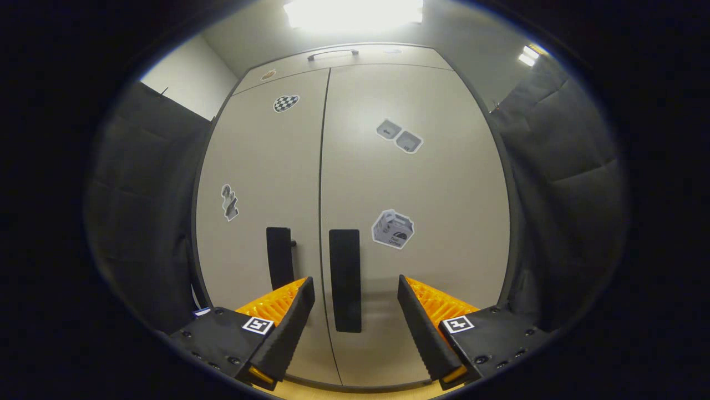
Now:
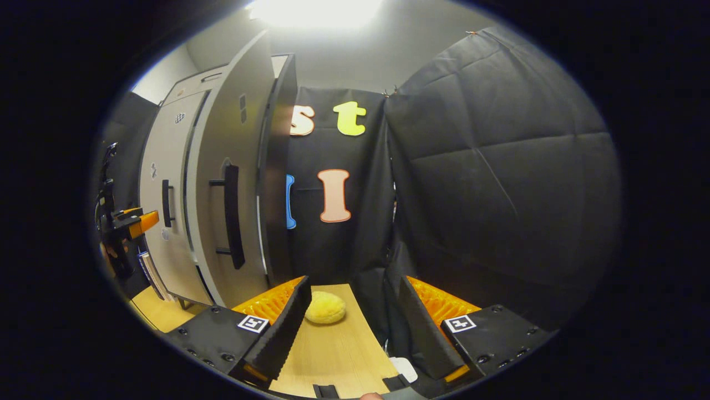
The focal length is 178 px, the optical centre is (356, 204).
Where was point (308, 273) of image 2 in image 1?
hidden
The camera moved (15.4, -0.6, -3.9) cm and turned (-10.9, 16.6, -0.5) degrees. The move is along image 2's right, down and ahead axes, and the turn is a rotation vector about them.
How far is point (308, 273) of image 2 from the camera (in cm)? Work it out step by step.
Match in image 1: hidden, so can't triangulate
Estimated depth: about 26.2 cm
